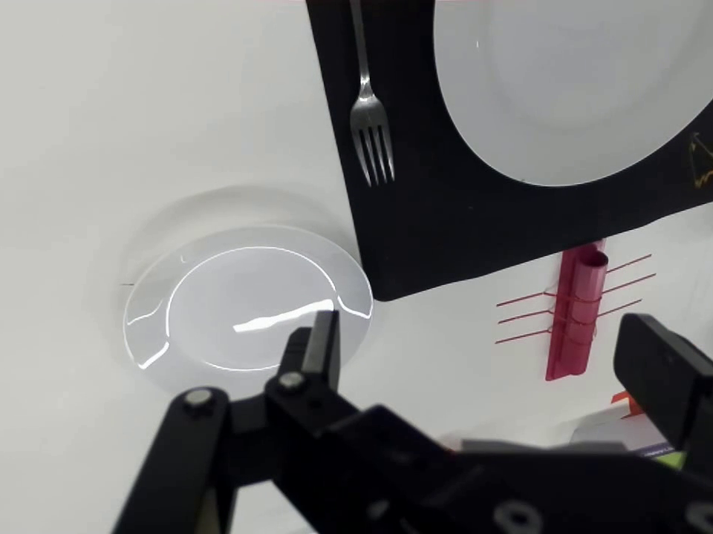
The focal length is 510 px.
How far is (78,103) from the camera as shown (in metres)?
0.294

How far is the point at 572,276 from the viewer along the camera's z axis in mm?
468

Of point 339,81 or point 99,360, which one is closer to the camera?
point 339,81

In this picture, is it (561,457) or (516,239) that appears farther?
(516,239)

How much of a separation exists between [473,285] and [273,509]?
1.177 feet

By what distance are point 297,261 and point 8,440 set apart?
0.927 feet

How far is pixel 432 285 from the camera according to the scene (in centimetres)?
43.9

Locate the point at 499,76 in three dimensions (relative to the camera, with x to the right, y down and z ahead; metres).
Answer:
(0.094, -0.125, 0.329)

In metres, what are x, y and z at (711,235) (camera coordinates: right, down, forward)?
(0.357, -0.032, 0.497)

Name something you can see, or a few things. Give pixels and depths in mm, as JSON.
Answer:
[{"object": "smaller plate", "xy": [243, 278], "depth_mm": 389}, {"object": "magenta holder", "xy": [577, 319], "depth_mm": 490}]

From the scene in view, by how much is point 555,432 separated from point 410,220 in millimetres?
423

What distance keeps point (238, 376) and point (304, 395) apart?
0.349 metres

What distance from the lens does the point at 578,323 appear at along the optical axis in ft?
1.622

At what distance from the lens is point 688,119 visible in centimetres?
37.1

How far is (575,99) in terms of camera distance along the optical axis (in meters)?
0.354

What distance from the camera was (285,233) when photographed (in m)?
0.374

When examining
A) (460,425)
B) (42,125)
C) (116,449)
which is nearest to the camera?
(42,125)

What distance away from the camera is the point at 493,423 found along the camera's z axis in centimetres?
60.2
